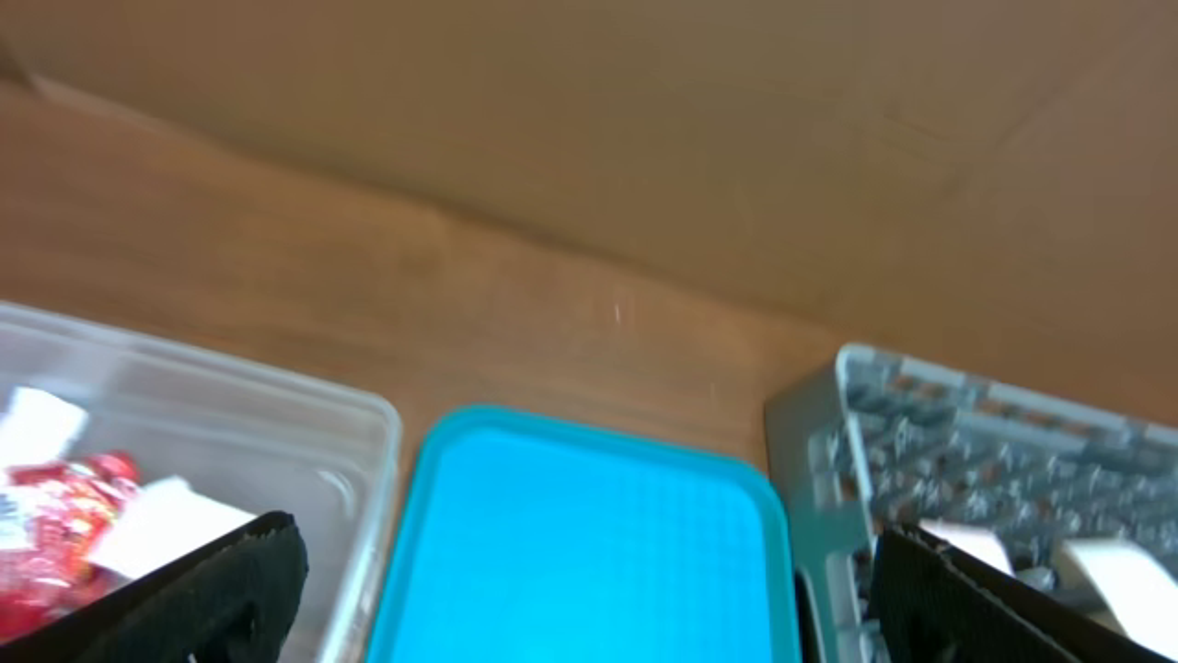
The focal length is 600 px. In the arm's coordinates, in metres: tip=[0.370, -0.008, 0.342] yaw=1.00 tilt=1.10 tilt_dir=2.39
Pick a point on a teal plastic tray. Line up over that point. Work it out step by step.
Teal plastic tray: pixel (595, 540)
Going straight down, the gripper lands: below the picture
Offset right in the picture ≈ 0.124 m
Offset up in the picture ≈ 0.106 m
Picture right, in the arm's axes = (cos(yaw), sin(yaw)) = (cos(1.00), sin(1.00)) = (0.540, 0.841)
Picture up, in the arm's axes = (-sin(yaw), cos(yaw)) = (-0.841, 0.540)
Move = offset right · picture right + offset up · picture up = 0.124 · (0.540, 0.841) + 0.106 · (-0.841, 0.540) = (-0.022, 0.162) m
New position = tip + move = (0.370, -0.008) + (-0.022, 0.162) = (0.348, 0.154) m
Distance to move = √((-0.022)² + 0.162²) = 0.163 m
Lined up to begin with (within 0.02 m)? 0.163 ≥ 0.02, so no
